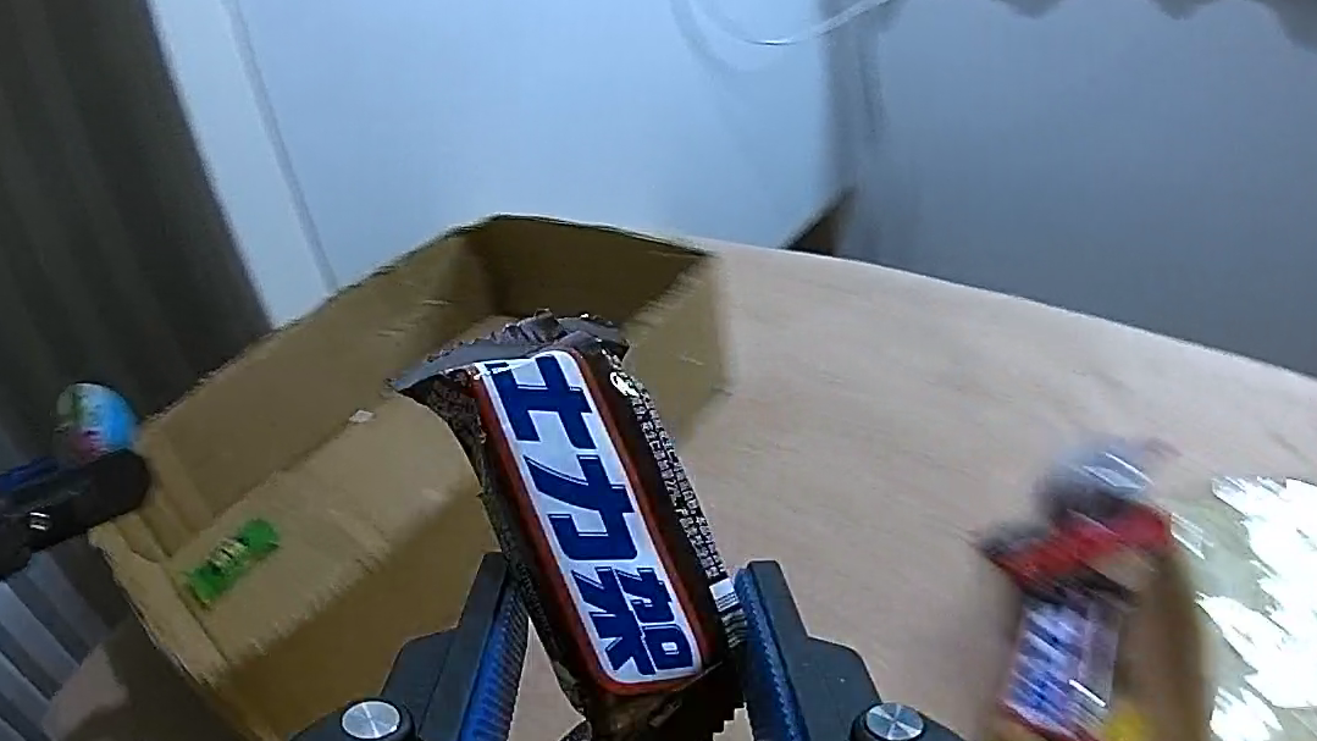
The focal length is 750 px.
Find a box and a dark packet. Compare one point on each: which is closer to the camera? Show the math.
Box: pixel (302, 440), depth: about 34.8 cm
Dark packet: pixel (587, 495), depth: about 10.7 cm
Compare the depths: 10.7 < 34.8
Answer: dark packet
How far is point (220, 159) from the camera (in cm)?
28.9
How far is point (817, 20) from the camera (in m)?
0.683
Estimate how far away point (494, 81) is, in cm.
41.2
